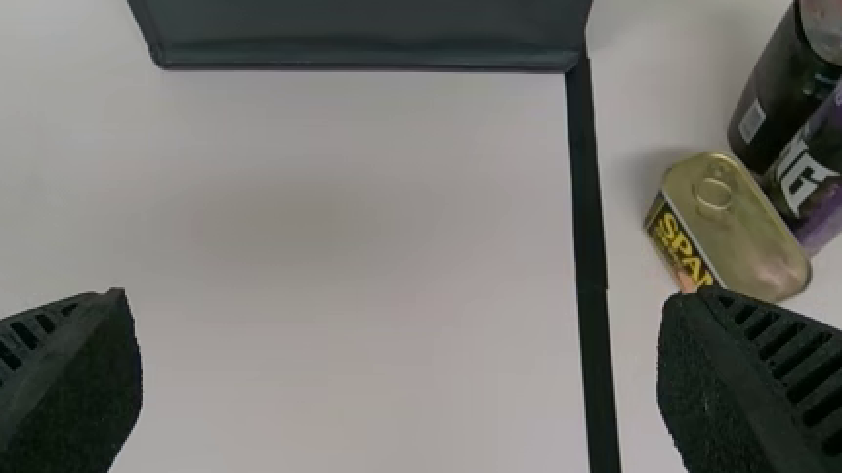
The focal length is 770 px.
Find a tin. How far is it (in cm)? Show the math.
Location: (731, 225)
Endpoints: (674, 271), (771, 204)
Apparent size = √((771 − 674)² + (271 − 204)²) = 118 px
Real size ≈ 6.7 cm
Depth = focal length × real size ÷ apparent size = 770 × 6.7 ÷ 118 = 43.7 cm
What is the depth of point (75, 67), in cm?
52.2
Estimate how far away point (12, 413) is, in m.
0.08
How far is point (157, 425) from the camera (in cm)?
42.3
